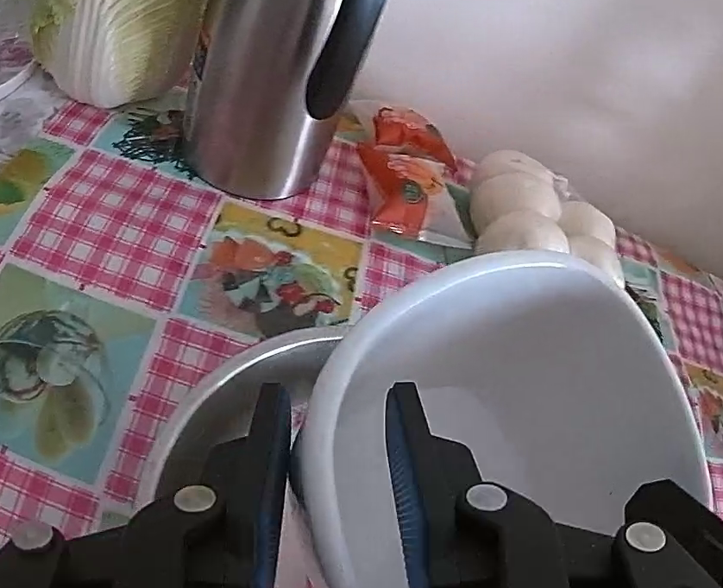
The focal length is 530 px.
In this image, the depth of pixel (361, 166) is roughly 489 mm.
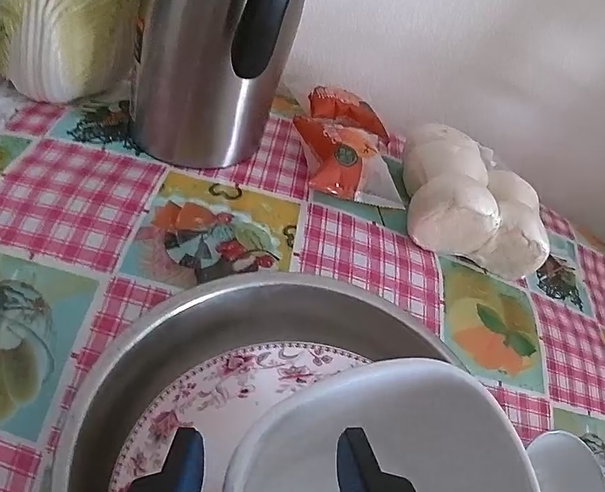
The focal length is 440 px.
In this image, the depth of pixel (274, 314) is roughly 239 mm.
